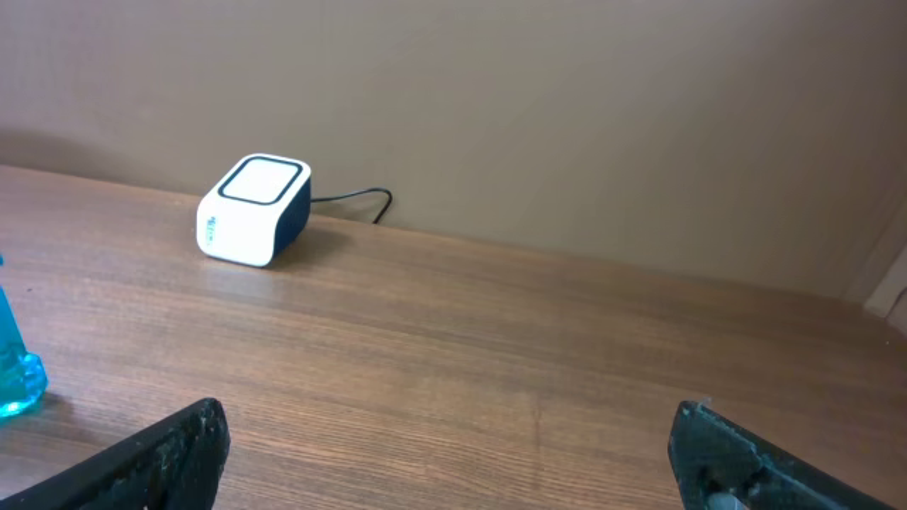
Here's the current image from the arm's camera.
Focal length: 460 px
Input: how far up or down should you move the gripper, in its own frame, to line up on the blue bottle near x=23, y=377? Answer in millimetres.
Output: down: 117
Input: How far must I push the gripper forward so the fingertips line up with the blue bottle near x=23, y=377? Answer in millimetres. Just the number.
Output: 152
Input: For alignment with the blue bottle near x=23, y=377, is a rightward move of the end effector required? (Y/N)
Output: N
